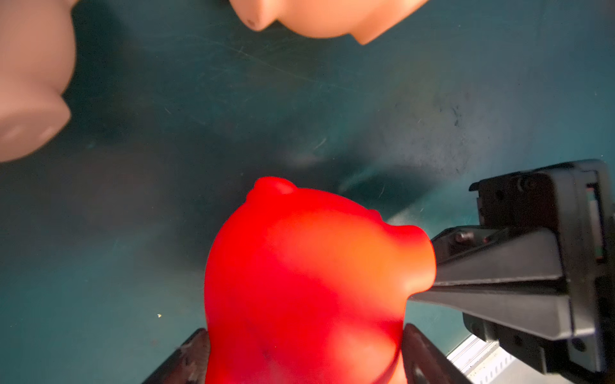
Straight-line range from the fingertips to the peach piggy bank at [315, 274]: 1.0in.
